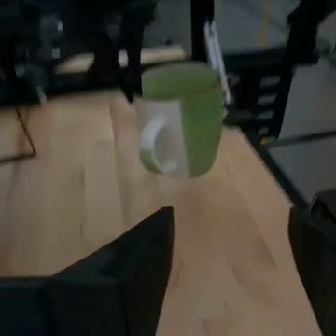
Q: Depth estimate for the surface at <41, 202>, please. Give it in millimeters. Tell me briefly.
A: I'd estimate 390 mm.
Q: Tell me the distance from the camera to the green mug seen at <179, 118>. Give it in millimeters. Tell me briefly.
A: It's 272 mm away.
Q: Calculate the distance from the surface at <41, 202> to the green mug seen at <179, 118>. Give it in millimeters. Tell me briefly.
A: Roughly 219 mm in a straight line.
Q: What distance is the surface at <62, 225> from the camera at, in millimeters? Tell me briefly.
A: Maybe 360 mm.
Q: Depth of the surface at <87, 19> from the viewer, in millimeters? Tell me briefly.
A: Looks like 258 mm.
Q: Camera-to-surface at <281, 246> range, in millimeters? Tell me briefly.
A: 317 mm.
